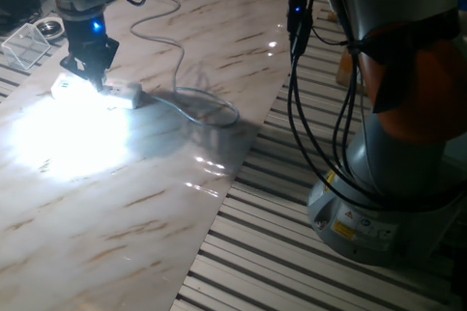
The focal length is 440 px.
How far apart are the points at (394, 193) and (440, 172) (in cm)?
7.3
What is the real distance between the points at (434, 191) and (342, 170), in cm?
13.1
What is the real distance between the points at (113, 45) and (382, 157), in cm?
52.8
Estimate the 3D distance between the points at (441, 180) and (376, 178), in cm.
9.4
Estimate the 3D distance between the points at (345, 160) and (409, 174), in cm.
9.2
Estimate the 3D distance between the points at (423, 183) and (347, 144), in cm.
12.0
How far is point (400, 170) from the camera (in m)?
0.65
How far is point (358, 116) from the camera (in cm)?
71.0
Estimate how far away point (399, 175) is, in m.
0.65
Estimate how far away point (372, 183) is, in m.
0.67
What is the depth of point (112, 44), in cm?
88.3
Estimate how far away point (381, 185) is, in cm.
65.9
